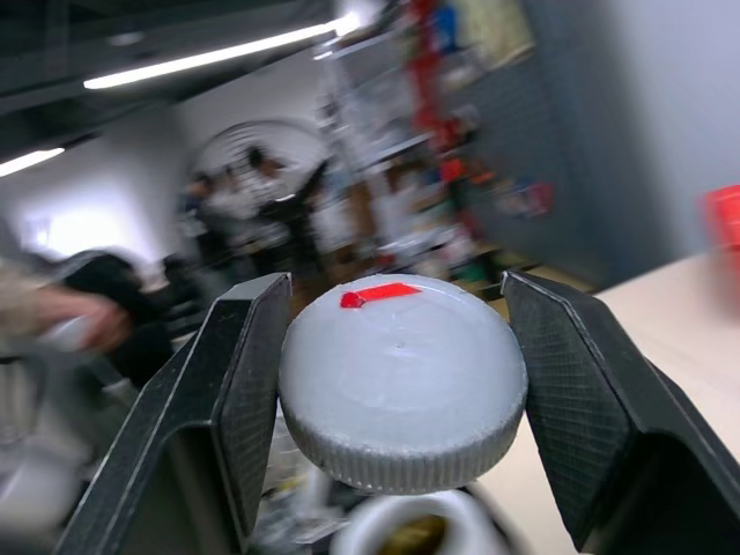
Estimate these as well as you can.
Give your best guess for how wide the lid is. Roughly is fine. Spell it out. Four centimetres
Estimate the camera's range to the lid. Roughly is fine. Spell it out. Eight centimetres
